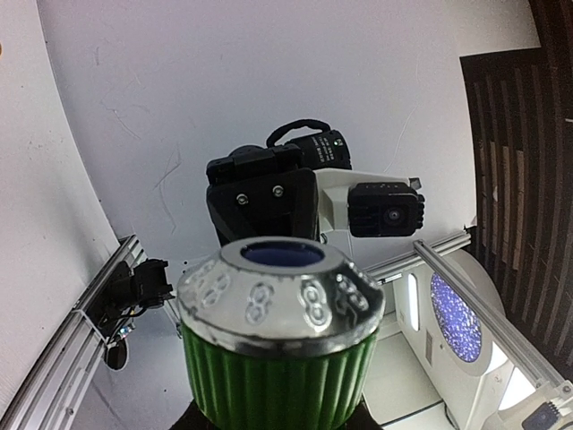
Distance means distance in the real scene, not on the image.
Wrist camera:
A straight line from point [366, 24] to point [507, 346] would be 73 centimetres long.
A straight line from point [175, 206] to point [39, 251] would be 35 centimetres long.
A straight line from point [402, 64] to point [464, 86] would be 19 centimetres long.
Point [39, 251] lies at roughly 40 centimetres from the camera.
The camera depth at point [127, 185] is 67 centimetres.
The range from the camera to point [175, 206] is 70 centimetres.
Of point [464, 86] and point [507, 346], the more remote from the camera is point [464, 86].
